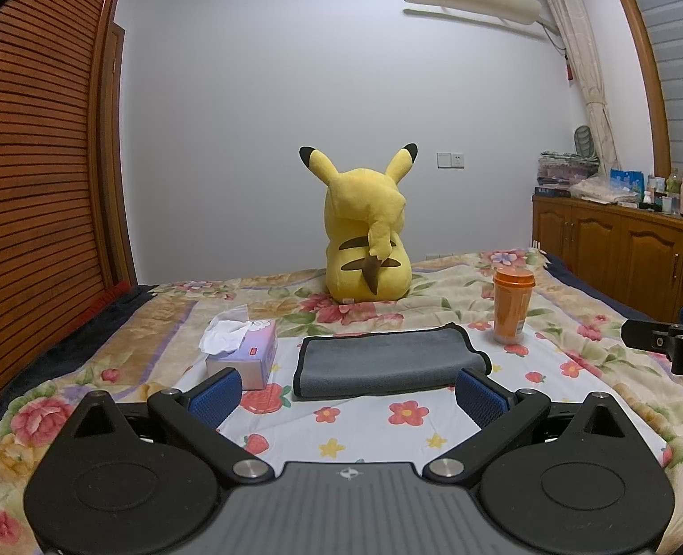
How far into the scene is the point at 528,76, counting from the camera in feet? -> 5.4 feet
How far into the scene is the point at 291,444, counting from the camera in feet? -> 1.2 feet
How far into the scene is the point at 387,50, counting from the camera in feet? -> 5.3 feet
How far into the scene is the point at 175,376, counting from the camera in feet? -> 1.8 feet
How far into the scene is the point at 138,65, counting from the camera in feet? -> 4.9 feet
